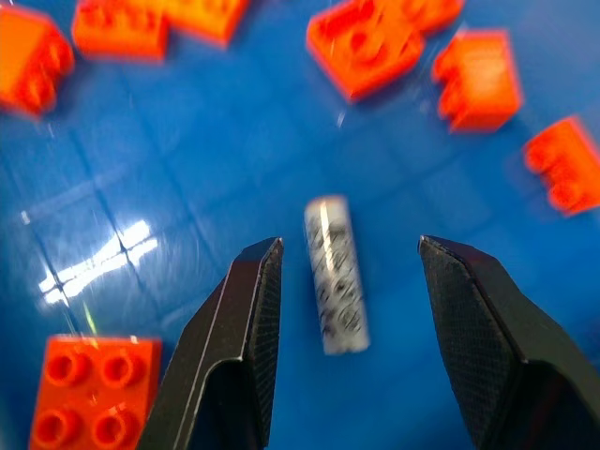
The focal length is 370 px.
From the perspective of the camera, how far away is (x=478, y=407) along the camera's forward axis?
69 millimetres

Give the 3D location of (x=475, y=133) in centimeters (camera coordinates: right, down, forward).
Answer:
(7.3, -3.7, 14.8)

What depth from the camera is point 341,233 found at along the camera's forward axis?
124 millimetres

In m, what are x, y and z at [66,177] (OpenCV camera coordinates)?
(-0.084, -0.017, 0.134)

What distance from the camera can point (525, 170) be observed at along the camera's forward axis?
0.145 meters

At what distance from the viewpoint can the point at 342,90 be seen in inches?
5.81

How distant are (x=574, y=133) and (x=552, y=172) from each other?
1.6 cm

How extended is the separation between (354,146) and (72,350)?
11.7 cm

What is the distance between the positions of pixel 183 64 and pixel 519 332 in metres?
0.147

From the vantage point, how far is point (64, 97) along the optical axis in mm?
141

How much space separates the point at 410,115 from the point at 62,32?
0.470 ft

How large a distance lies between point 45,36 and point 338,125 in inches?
4.45

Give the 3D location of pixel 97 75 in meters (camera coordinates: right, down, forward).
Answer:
(-0.078, -0.059, 0.145)

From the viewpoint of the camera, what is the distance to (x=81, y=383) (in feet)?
0.347

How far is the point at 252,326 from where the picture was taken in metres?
0.065

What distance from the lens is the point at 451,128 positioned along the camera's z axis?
14.8 cm

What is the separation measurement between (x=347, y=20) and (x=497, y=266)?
0.117 m

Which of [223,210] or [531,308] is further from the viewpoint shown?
[223,210]

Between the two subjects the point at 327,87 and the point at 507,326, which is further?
the point at 327,87

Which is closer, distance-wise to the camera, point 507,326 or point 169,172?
point 507,326

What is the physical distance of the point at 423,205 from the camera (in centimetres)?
13.9
